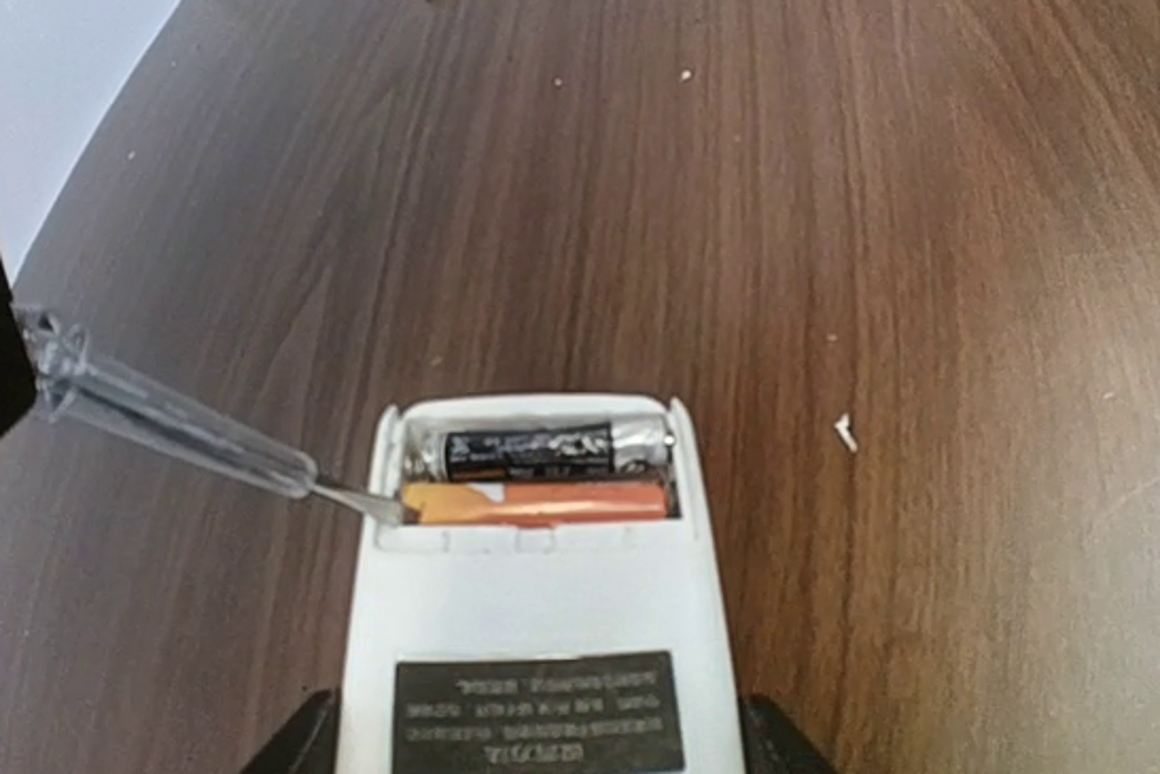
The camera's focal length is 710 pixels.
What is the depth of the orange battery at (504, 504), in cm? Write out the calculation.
Actual span ≈ 4.1 cm
Opposite edges: (406, 504), (666, 504)
Span in pixels = 666 - 406 = 260 px
Distance from the camera = focal length × actual span / span in pixels = 710 × 4.1 / 260 = 11.2 cm
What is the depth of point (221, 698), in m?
0.16
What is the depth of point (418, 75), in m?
0.25
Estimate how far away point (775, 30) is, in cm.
16.7
